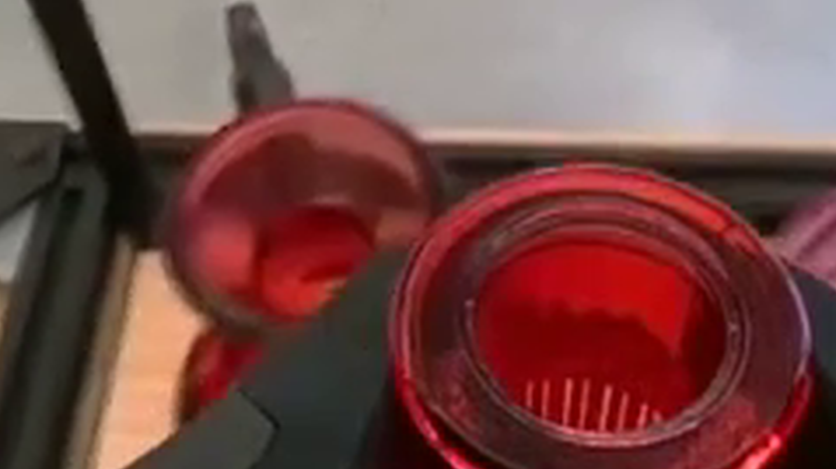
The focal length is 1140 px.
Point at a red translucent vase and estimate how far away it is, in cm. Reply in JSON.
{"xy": [596, 316], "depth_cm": 9.2}
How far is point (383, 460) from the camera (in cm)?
7.0
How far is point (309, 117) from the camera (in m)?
0.18
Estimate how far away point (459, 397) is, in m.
0.08
